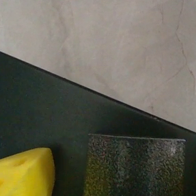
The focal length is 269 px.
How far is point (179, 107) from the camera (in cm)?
27.1
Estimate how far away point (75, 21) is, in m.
0.29
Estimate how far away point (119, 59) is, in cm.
28.3
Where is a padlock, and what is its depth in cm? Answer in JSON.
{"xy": [134, 177], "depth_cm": 8.1}
